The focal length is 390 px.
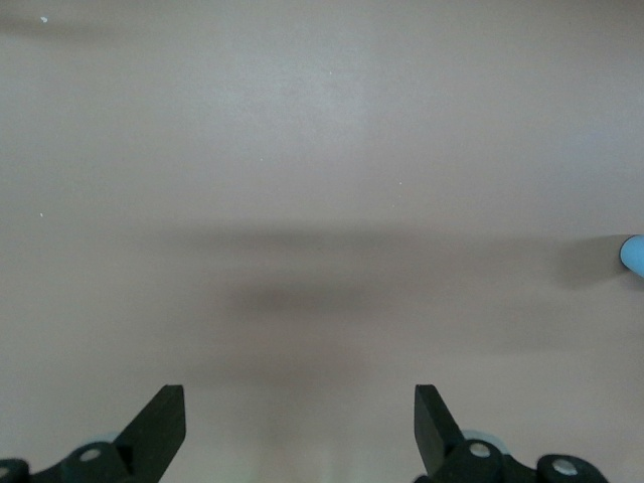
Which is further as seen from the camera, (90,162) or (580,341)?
(580,341)

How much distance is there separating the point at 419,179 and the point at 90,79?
0.448 meters

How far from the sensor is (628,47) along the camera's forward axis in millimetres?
519

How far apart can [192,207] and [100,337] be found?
24.7cm

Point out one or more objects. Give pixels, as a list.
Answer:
- blue cup [634, 253]

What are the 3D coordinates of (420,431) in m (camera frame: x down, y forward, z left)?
(0.068, 0.143, -0.035)

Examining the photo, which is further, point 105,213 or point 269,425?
point 269,425

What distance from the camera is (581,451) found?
0.691 m

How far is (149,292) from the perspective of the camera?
0.564m

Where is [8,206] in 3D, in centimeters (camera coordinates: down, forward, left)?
(-5.3, 52.1, 42.6)

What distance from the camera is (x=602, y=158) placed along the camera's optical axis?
55.6cm

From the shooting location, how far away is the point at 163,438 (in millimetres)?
135

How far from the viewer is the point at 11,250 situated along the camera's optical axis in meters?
0.536

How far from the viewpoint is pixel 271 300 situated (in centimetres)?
58.0

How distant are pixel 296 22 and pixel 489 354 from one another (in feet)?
1.853

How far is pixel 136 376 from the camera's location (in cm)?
59.8

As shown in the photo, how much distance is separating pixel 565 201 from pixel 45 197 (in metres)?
0.731

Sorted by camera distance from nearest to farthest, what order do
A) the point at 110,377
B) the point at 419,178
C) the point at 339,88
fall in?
the point at 339,88, the point at 419,178, the point at 110,377
